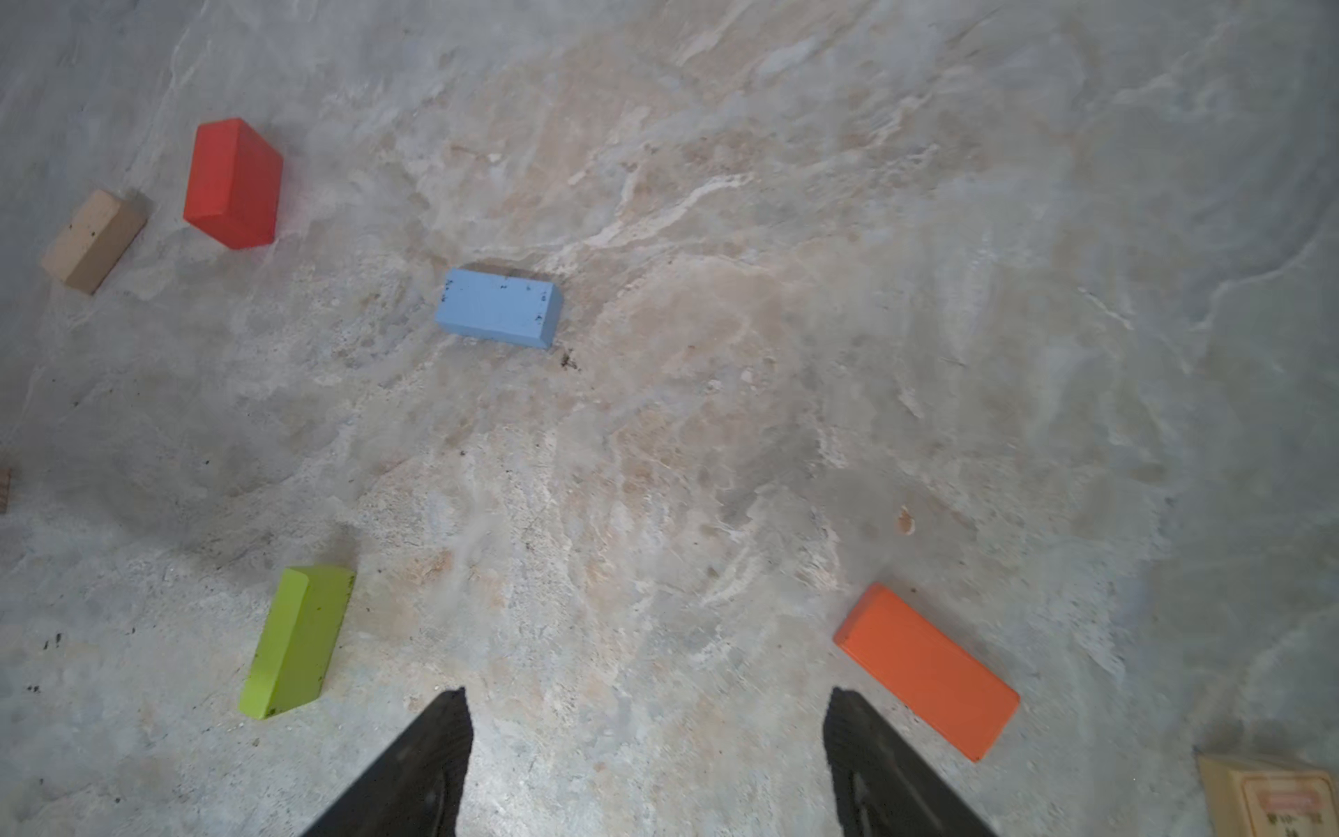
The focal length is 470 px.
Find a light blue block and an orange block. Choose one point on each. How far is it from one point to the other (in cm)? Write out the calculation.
Light blue block: pixel (490, 306), depth ~ 24.2 cm
Orange block: pixel (936, 678), depth ~ 18.2 cm
Difference in the image plane ~ 24.6 cm
Depth difference = 24.2 - 18.2 = 6.0 cm
Straight-line distance = sqrt(difference in the image plane**2 + depth difference**2) = sqrt(24.6**2 + 6.0**2) = 25.3 cm
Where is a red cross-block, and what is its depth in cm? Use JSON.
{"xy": [234, 164], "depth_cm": 27.0}
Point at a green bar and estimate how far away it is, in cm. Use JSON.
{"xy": [300, 635], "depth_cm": 21.5}
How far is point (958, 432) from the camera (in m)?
0.210
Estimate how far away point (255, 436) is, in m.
0.268
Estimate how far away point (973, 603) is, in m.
0.198
